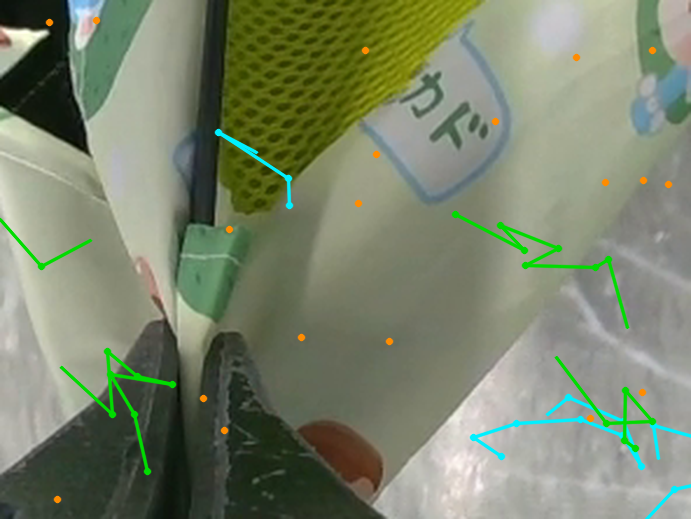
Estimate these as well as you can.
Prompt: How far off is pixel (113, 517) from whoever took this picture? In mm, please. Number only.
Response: 75

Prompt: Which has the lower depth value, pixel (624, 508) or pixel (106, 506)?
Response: pixel (106, 506)

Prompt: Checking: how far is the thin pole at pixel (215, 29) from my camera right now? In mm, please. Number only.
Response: 152

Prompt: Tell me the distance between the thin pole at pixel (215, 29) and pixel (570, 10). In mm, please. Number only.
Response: 61

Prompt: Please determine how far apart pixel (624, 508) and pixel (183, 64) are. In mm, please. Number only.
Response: 262

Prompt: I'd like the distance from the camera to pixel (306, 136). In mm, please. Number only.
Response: 173

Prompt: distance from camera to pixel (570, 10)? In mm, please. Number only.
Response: 161

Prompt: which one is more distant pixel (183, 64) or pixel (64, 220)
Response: pixel (64, 220)

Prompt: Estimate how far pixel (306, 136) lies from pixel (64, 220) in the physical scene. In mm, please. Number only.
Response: 53

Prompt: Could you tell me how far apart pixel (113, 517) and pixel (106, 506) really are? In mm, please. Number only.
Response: 3

